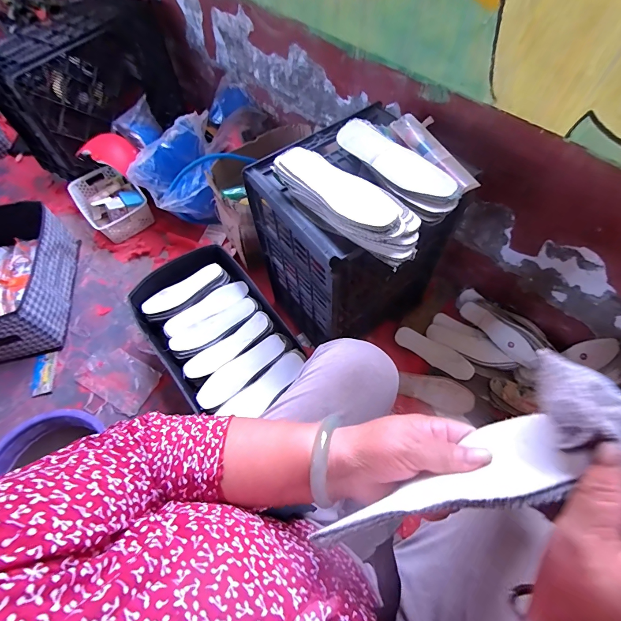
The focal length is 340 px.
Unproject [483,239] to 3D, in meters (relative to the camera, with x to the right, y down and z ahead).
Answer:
(0.426, -0.174, 0.838)

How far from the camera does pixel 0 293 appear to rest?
1061mm

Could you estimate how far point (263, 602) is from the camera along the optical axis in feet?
0.745

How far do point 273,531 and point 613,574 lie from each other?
0.235 metres

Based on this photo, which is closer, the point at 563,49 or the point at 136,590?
the point at 136,590

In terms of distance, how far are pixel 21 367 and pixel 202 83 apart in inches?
47.53

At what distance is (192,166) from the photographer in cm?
98.8

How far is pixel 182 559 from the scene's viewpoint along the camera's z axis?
23.1 centimetres

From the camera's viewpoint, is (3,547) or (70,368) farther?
(70,368)

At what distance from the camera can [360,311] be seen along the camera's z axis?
2.577ft

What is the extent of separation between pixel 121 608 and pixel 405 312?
872 millimetres

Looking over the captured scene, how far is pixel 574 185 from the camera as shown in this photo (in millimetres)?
606

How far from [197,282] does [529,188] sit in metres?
0.818

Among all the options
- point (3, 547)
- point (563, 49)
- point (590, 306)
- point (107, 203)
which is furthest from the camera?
point (107, 203)

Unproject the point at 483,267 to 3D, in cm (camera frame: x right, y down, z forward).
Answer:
(46.0, -11.3, 90.7)

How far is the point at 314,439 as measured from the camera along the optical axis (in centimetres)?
29.3

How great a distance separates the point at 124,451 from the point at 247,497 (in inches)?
4.51

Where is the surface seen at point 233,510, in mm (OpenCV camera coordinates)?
(-65, 170, 289)

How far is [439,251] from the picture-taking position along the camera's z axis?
775 millimetres

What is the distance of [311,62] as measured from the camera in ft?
2.960

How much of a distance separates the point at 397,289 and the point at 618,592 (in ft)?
2.269

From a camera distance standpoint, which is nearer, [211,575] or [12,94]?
[211,575]

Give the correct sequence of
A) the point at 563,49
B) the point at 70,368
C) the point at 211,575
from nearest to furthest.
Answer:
1. the point at 211,575
2. the point at 563,49
3. the point at 70,368
